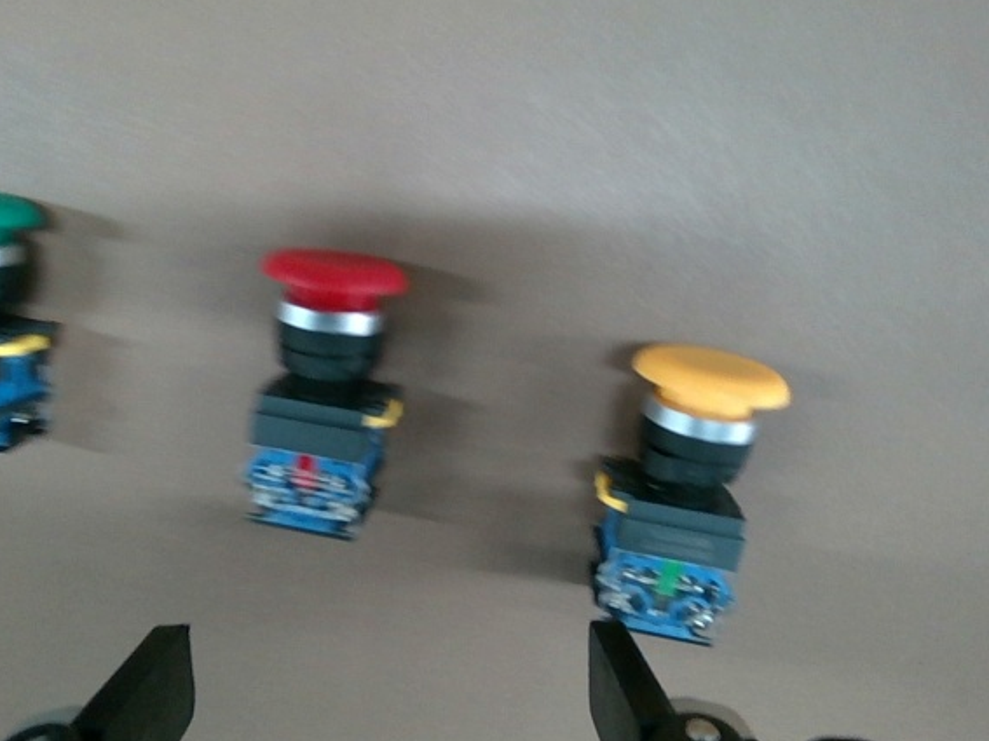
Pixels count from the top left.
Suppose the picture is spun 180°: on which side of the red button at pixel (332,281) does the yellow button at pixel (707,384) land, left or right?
Left
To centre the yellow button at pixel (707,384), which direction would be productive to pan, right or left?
Right
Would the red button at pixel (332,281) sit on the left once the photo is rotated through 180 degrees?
No
